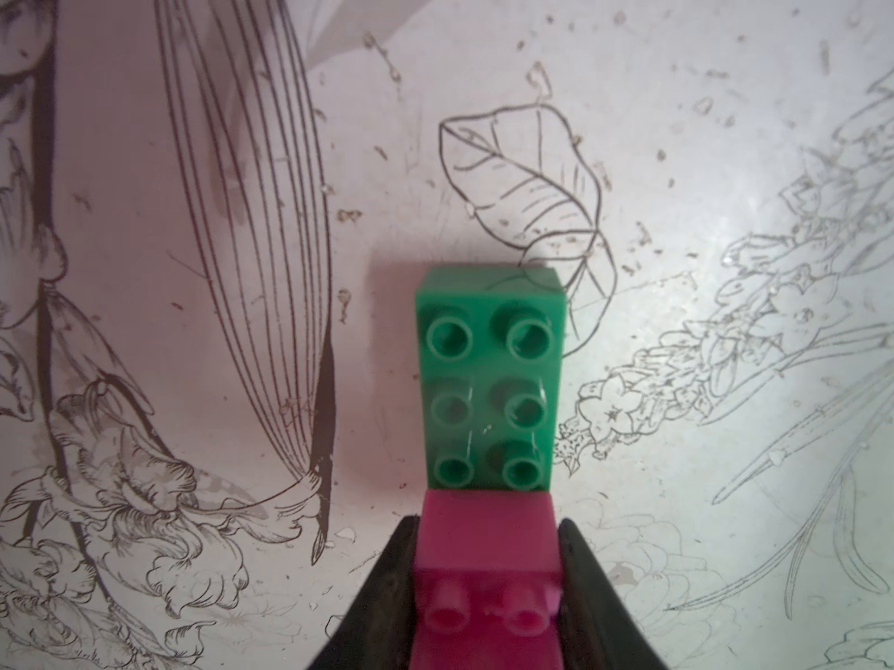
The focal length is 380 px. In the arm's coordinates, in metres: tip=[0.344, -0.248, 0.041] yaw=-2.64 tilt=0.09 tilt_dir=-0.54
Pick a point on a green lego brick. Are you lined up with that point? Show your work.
Green lego brick: pixel (489, 310)
Going straight down, the gripper lands at: (488, 540)
Error right in the picture ≈ 0.000 m
Error up in the picture ≈ 0.056 m
Picture right, in the arm's axes = (cos(yaw), sin(yaw)) = (cos(-2.64), sin(-2.64)) = (-0.877, -0.481)
Picture up, in the arm's axes = (-sin(yaw), cos(yaw)) = (0.481, -0.877)
Move = error right * picture right + error up * picture up = 0.000 * (-0.877, -0.481) + 0.056 * (0.481, -0.877) = (0.027, -0.049) m
Target = tip + move = (0.344, -0.248) + (0.027, -0.049) = (0.371, -0.297) m
Distance to move = sqrt(0.027^2 + (-0.049)^2) = 0.056 m
Lined up (within 0.02 m)? 0.056 >= 0.02, so no
